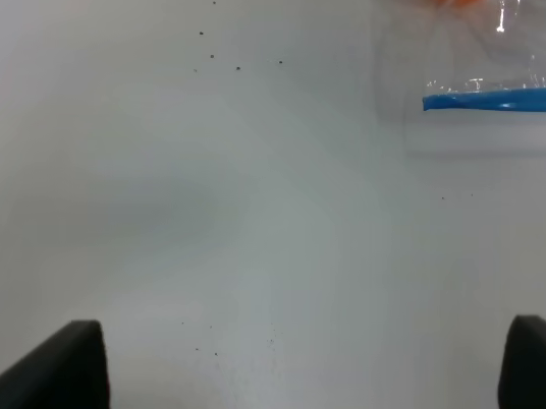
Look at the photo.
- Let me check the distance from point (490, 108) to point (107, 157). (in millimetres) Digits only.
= 284
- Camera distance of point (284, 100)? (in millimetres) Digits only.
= 473
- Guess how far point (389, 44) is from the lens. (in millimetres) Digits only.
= 504
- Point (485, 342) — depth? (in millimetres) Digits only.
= 367
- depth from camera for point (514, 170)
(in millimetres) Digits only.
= 435
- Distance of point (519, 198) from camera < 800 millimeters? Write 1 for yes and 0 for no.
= 1
